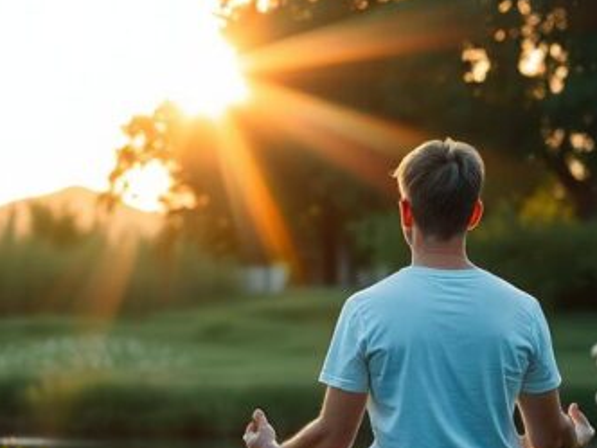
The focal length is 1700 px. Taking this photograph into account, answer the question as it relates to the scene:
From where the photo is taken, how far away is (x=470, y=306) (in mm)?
5342

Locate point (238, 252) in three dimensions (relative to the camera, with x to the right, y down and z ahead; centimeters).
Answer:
(-160, 77, 4527)

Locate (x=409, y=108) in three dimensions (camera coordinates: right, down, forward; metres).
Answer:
(2.33, -2.44, 36.93)

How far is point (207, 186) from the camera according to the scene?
42.0 meters

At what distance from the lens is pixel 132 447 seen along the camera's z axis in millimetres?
18948

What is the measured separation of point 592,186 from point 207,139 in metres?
9.34

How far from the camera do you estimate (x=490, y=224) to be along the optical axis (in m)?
31.2

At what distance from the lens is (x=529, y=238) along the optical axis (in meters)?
30.7

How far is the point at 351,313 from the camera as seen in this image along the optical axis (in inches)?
210

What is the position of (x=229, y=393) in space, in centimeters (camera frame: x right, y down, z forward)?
(-84, 207, 2074)

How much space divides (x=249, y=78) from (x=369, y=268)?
7.57 meters

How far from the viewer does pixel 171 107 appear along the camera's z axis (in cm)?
4117

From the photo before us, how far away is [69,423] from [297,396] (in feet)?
9.24

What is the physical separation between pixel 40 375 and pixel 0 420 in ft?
2.79

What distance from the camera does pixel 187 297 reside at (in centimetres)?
3278

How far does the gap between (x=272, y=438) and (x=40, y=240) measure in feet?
88.0

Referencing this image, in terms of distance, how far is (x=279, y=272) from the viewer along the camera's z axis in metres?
48.6
